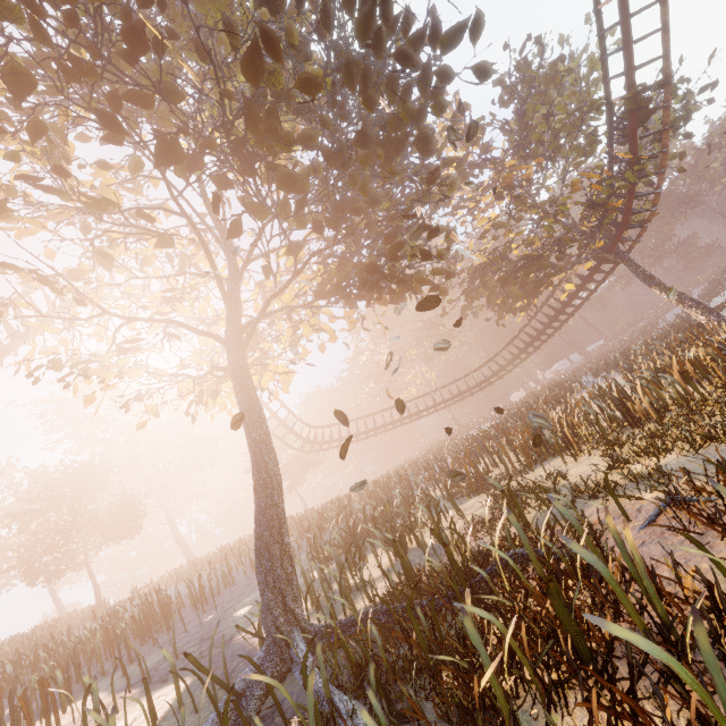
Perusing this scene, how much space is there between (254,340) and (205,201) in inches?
163

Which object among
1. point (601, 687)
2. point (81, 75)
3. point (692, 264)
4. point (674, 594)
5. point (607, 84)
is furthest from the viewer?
point (692, 264)

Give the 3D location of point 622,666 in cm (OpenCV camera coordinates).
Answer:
(198, 231, 277)

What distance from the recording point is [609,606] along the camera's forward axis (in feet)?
10.5

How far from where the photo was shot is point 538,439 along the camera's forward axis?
20.3 feet

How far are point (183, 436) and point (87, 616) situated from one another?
71.9 feet

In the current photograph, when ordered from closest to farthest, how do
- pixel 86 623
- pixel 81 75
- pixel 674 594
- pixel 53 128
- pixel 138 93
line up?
pixel 674 594
pixel 81 75
pixel 138 93
pixel 53 128
pixel 86 623

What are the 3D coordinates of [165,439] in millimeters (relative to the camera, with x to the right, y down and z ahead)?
(-23483, 9083, 43062)

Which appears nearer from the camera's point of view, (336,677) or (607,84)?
(336,677)

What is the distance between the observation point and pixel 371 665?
10.1 feet

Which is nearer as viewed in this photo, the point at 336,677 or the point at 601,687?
the point at 601,687

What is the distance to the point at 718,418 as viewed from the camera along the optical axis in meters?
7.34

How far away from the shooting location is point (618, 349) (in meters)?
45.1

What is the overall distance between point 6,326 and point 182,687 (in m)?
17.8

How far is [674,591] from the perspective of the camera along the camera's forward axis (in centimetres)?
326

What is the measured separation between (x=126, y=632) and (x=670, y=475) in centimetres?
1429

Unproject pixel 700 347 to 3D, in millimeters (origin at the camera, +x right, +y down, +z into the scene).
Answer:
(11389, -517, 12250)

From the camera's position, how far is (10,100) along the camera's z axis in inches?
196

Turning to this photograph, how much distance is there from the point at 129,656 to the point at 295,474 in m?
29.9

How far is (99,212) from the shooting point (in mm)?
6133

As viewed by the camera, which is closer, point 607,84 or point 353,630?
point 353,630

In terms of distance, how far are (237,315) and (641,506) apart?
7571 mm

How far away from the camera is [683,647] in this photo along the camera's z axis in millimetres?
2398
